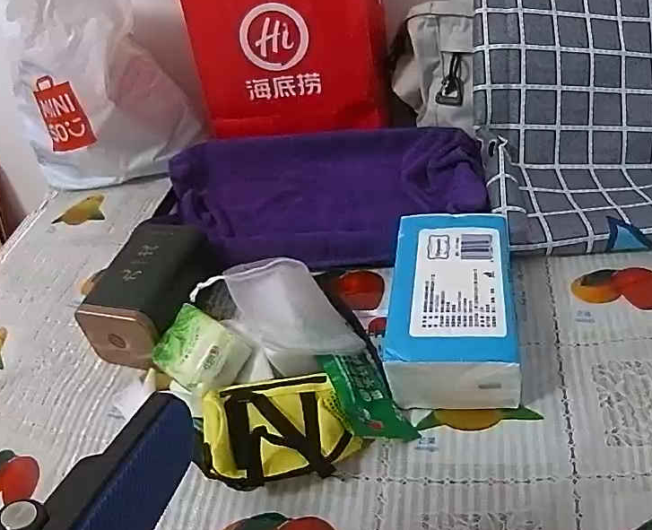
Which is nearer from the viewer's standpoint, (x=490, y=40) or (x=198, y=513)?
(x=198, y=513)

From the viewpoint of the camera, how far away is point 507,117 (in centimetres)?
54.4

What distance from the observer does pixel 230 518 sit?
0.341 meters

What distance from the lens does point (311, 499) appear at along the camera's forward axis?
34.4 centimetres

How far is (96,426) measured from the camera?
415 mm

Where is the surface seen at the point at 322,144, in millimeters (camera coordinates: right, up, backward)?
(-6, 144, -659)

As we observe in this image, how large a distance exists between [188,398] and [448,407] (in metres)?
0.187

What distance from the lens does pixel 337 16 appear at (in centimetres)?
59.0

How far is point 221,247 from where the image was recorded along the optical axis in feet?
1.699

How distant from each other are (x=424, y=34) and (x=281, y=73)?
7.05 inches

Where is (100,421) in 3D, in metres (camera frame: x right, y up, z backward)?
(-0.190, -0.127, -0.419)

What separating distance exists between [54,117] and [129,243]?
0.276 m

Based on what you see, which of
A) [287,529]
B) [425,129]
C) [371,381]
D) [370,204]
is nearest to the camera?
[287,529]

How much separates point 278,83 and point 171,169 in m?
0.166

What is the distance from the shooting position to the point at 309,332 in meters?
0.391

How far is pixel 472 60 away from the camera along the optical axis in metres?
0.593

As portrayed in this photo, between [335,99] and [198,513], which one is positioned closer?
[198,513]

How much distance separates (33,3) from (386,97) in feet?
1.526

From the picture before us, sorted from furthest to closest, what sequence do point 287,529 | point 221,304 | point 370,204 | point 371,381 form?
1. point 370,204
2. point 221,304
3. point 371,381
4. point 287,529

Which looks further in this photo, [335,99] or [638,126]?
[335,99]

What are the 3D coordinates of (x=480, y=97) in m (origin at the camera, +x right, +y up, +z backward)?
(0.157, 0.175, -0.541)

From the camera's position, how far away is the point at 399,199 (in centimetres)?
57.7

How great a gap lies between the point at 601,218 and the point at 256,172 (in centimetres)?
40.2
